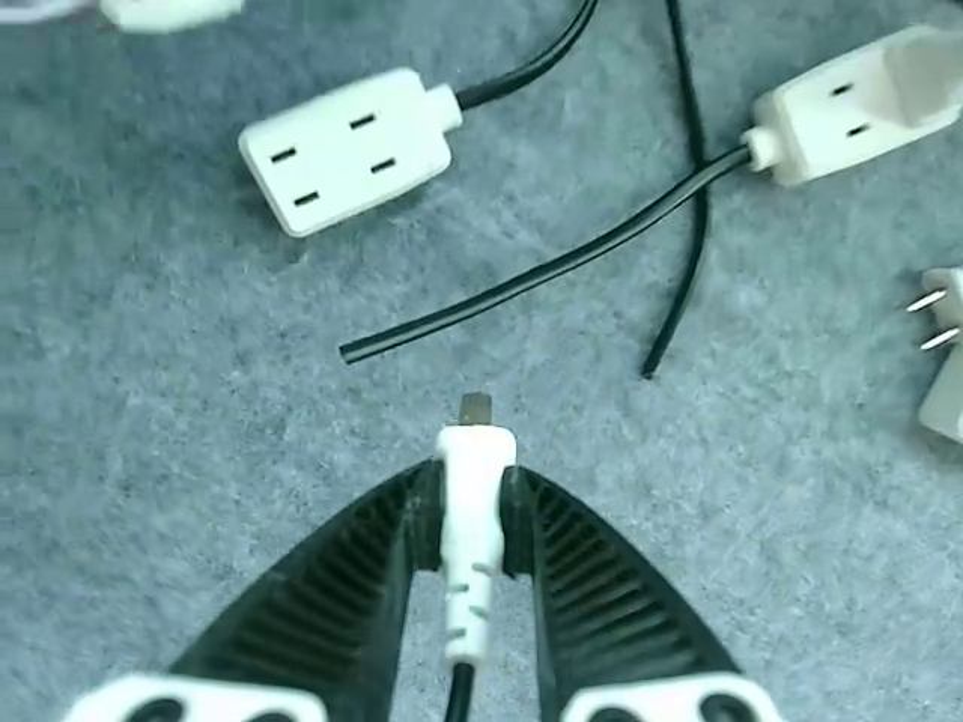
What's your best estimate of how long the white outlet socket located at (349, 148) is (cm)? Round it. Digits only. 5
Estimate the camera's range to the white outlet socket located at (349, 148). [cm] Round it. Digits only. 17
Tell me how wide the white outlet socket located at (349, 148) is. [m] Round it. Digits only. 0.03
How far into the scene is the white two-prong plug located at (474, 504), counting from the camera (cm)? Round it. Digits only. 12
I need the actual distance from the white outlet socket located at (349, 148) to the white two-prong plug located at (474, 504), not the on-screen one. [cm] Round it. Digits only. 10
